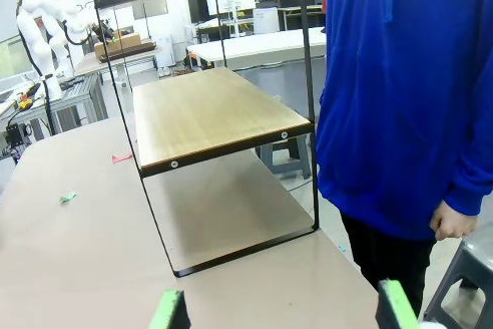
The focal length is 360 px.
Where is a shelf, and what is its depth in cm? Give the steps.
Position in the image: (208, 116)
Endpoints: (135, 133), (274, 97)
Apparent size = √((274 - 135)² + (133 - 97)²) = 144 px
True size ≈ 19.9 cm
Distance = focal length × true size / apparent size = 360 × 19.9 / 144 = 49.7 cm
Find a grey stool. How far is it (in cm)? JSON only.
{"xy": [482, 262], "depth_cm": 93.2}
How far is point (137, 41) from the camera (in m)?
2.31
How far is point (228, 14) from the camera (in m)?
5.51
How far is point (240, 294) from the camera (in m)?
0.41
